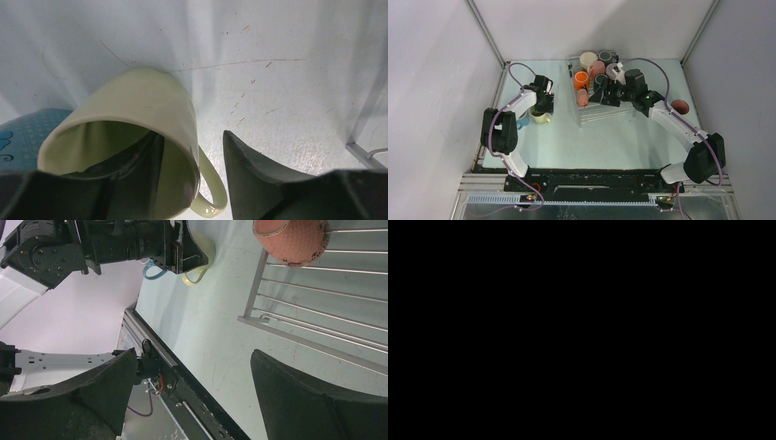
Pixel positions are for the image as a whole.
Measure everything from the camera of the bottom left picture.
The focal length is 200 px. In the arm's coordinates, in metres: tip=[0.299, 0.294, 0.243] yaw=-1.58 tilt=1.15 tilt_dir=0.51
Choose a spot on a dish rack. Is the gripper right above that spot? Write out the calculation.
Dish rack: pixel (311, 344)
Where the gripper would land: (305, 343)
Offset right in the image ≈ 0.036 m
Offset up in the image ≈ 0.003 m
Image right, in the arm's axes = (cos(yaw), sin(yaw)) = (cos(-1.58), sin(-1.58)) = (-0.009, -1.000)
Image up, in the arm's axes = (-sin(yaw), cos(yaw)) = (1.000, -0.009)
Move = offset right × image right + offset up × image up = 0.036 × (-0.009, -1.000) + 0.003 × (1.000, -0.009) = (0.003, -0.036) m
New position = tip + move = (0.299, 0.294) + (0.003, -0.036) = (0.302, 0.258) m
Distance to move = √(0.003² + (-0.036)²) = 0.036 m
Lined up (within 0.02 m)? 0.036 ≥ 0.02, so no
